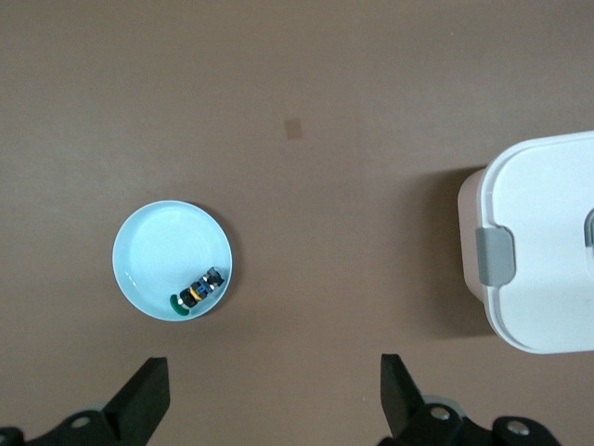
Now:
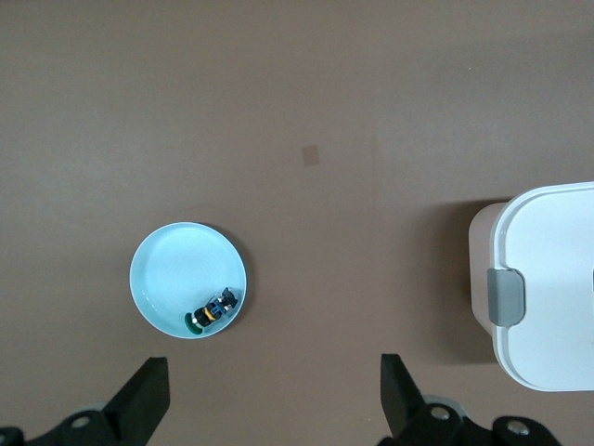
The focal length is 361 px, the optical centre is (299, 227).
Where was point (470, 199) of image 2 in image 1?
[458, 166]
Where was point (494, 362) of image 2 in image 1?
[488, 333]
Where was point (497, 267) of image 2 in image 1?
[485, 225]
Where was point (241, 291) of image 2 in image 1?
[227, 270]
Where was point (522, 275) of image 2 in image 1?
[510, 232]
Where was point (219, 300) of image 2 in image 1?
[204, 279]
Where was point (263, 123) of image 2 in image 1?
[244, 96]
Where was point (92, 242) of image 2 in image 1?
[73, 225]
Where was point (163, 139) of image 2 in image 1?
[143, 117]
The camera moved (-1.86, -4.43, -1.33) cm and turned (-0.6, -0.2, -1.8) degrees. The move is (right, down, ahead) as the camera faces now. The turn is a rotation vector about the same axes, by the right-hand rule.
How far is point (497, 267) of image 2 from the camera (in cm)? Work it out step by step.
In image 1: (485, 225)
Lens distortion: small
Corrected for the turn = (485, 225) rotated by (0.6, 0.2, 1.8) degrees = (487, 227)
Shift in y = 227 - 267 = -40 px
Pixels from centre = 227 - 227 = 0 px
Depth = (focal length * move down - pixels from centre * move ahead) / shift = (361 * (-4.43) - 0 * (-1.33)) / (-40) = (-1599.23 - 0) / (-40) = -1599.23 / (-40) = 40.0 cm
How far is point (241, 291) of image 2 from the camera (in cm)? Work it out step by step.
In image 1: (227, 270)
Lens distortion: small
Corrected for the turn = (227, 270) rotated by (0.6, 0.2, 1.8) degrees = (227, 264)
Shift in y = 264 - 291 = -27 px
Pixels from centre = 264 - 227 = 37 px
Depth = (focal length * move down - pixels from centre * move ahead) / shift = (361 * (-4.43) - 37 * (-1.33)) / (-27) = (-1599.23 - (-49.21)) / (-27) = -1550.02 / (-27) = 57.4 cm
